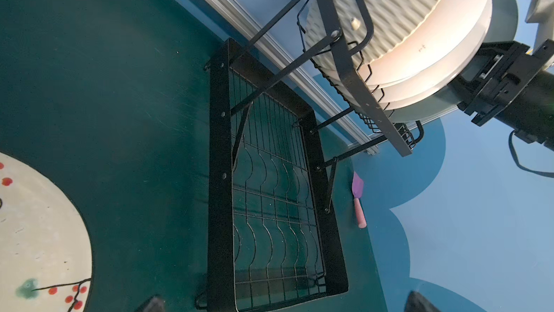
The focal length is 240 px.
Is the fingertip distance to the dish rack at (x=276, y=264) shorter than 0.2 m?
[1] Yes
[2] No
2
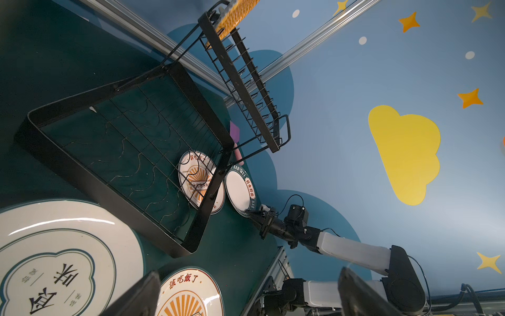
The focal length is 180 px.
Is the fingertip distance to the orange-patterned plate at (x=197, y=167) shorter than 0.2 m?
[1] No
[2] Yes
1
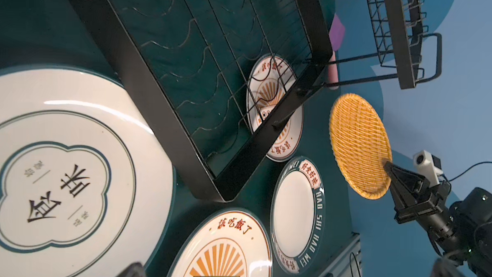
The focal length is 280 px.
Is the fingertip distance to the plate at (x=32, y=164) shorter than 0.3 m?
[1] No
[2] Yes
2
